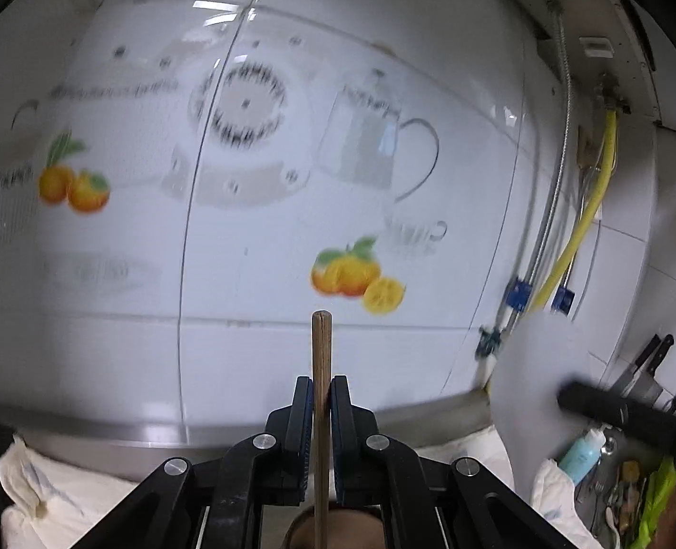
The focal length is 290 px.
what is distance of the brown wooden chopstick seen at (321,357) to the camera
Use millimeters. About 120 millimeters.
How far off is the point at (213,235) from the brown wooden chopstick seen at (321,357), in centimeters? About 12.3 centimeters.
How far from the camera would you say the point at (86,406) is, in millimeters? About 170 millimeters.
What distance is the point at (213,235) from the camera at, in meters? About 0.191 meters.
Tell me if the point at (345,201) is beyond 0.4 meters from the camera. No.
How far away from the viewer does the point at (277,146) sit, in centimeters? About 19.0 centimeters.
